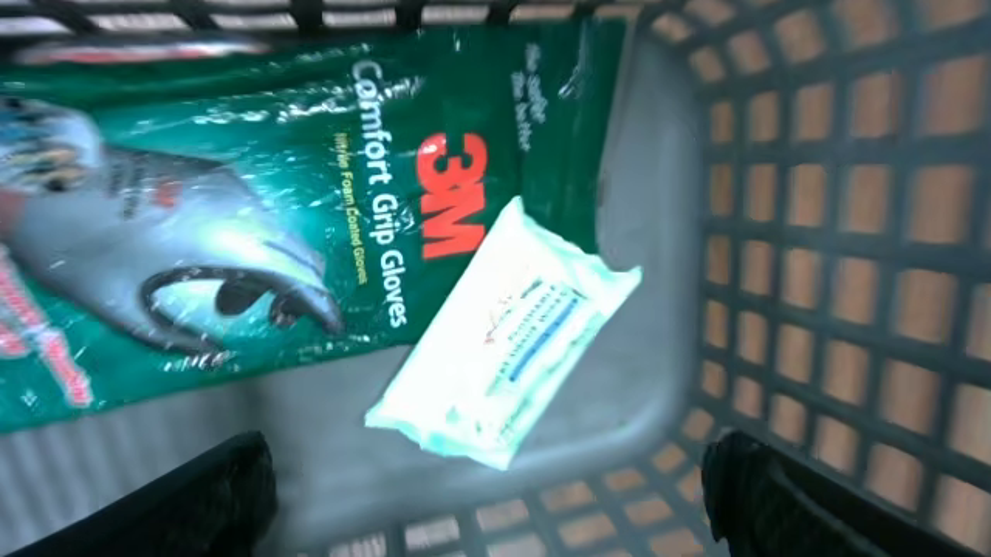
How far forward along the gripper's pointing direction does the basket seen at (796, 169) sit relative to the gripper's fingertips?
about 0.131 metres
Side of the basket seen at (796, 169) with respect to the end effector: left or right?
right
L/R offset to the green packet seen at (253, 198) from the tips?
left: 0.088 metres
Compute the up-down displacement of the green packet seen at (253, 198) from the gripper's pointing axis in the end effector's frame.
up: 0.019 metres
What's the along-axis gap between the gripper tips and the green packet seen at (253, 198)?
about 0.105 metres
